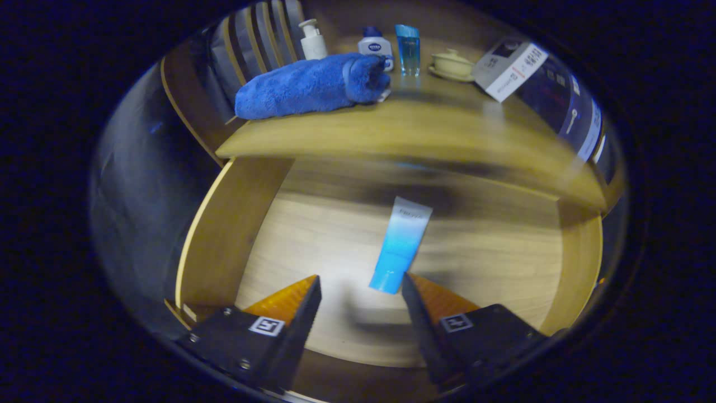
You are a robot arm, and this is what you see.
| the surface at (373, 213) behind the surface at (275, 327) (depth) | 174 mm |
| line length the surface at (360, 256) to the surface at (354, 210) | 70 mm |
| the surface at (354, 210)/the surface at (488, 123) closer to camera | the surface at (488, 123) |
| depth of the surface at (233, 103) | 385 mm |
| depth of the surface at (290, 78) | 116 mm |
